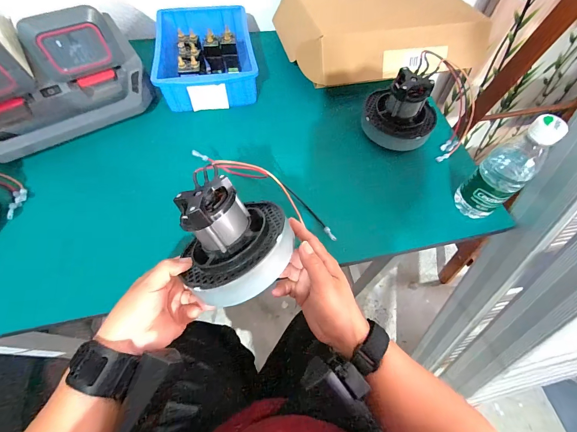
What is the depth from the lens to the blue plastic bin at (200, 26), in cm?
57.2
